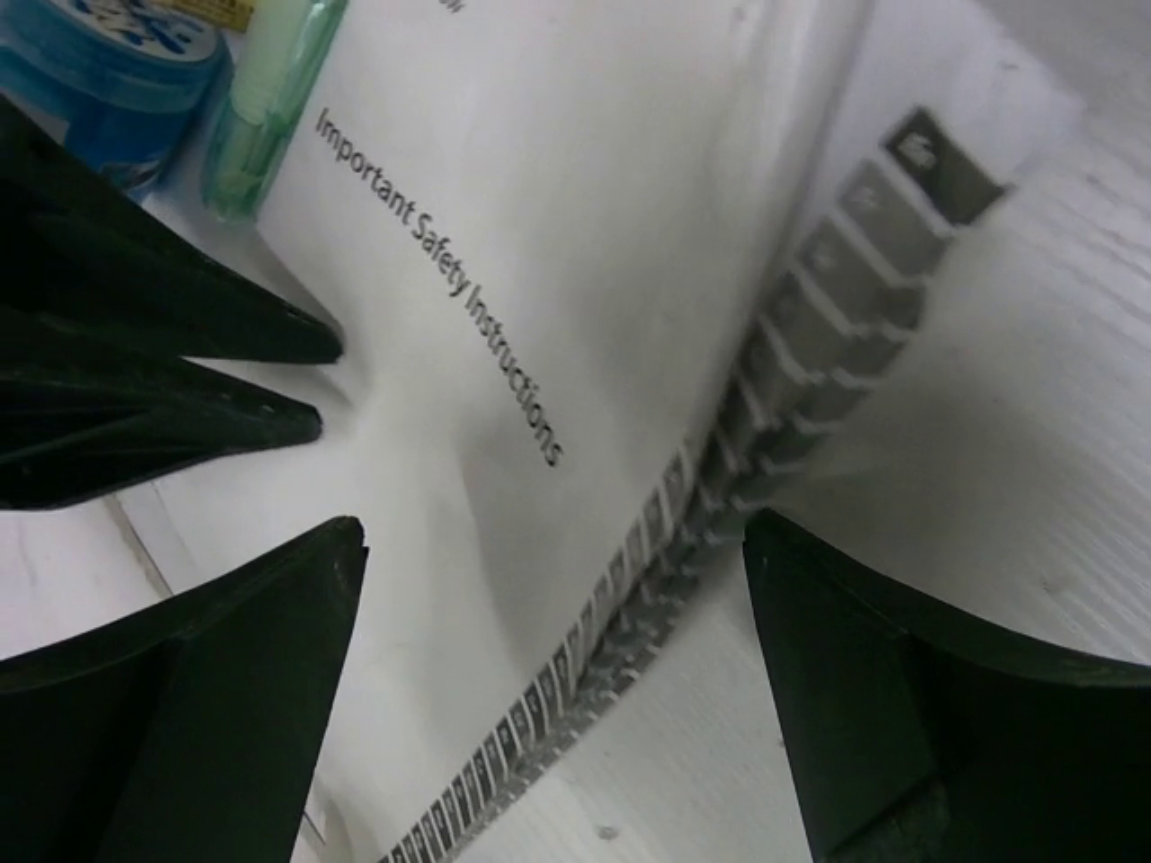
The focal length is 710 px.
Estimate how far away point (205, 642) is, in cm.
8.7
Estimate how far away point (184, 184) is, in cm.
24.3
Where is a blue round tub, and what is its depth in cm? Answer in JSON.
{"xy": [99, 72], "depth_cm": 19.4}
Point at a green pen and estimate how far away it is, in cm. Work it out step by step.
Location: (270, 108)
Edge pixels: (231, 87), (299, 114)
Size in the image = √((299 - 231)² + (114 - 87)²) = 73 px
Physical size ≈ 2.2 cm
Depth = focal length × physical size / size in the image = 710 × 2.2 / 73 = 21.4 cm
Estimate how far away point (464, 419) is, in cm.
19.0
